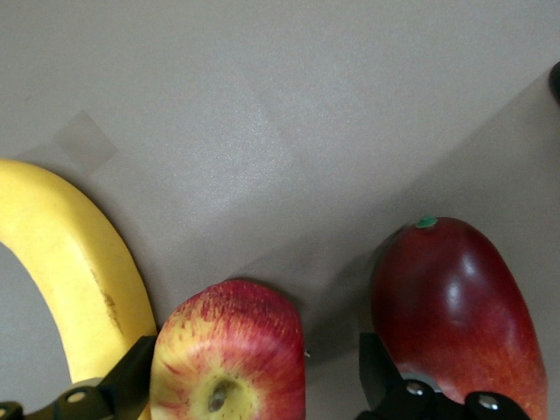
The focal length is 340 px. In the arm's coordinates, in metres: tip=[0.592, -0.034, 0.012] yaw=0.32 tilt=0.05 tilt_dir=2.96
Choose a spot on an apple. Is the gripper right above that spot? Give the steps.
Apple: at (229, 354)
Where the gripper would land: (261, 342)
Offset right in the picture ≈ -0.008 m
Offset up in the picture ≈ 0.010 m (as if seen from straight overhead; perspective puts the point's pixel below the landing spot)
Picture right, in the arm's axes = (cos(yaw), sin(yaw)) = (cos(0.32), sin(0.32)) = (0.949, 0.315)
Picture up, in the arm's axes = (-sin(yaw), cos(yaw)) = (-0.315, 0.949)
Move = offset right × picture right + offset up × picture up = -0.008 × (0.949, 0.315) + 0.010 × (-0.315, 0.949) = (-0.011, 0.007) m
New position = tip + move = (0.592, -0.034) + (-0.011, 0.007) = (0.581, -0.027) m
Length of the move = √((-0.011)² + 0.007²) = 0.013 m
Lined up (within 0.02 m)? 0.013 < 0.02, so yes
